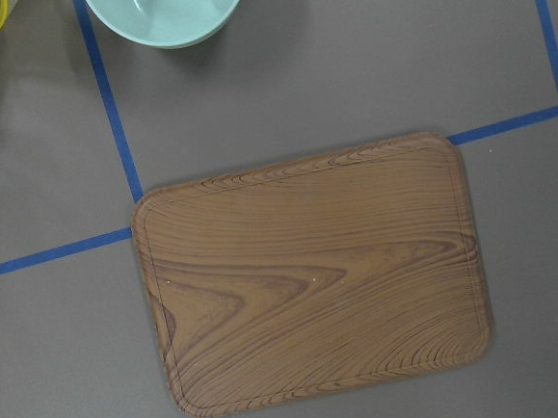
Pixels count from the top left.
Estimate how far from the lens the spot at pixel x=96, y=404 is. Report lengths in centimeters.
41.4 cm
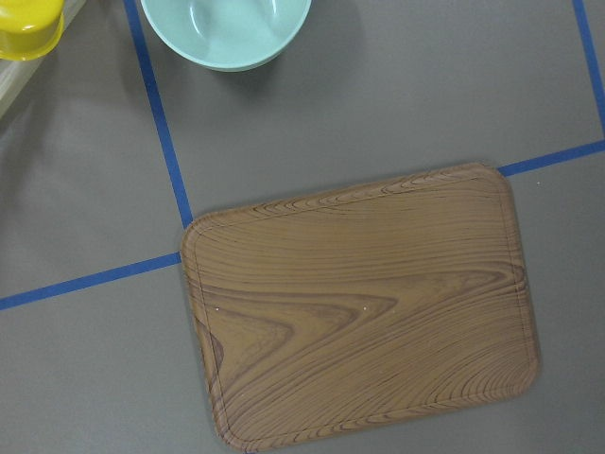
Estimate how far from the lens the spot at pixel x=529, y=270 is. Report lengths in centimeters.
41.0 cm
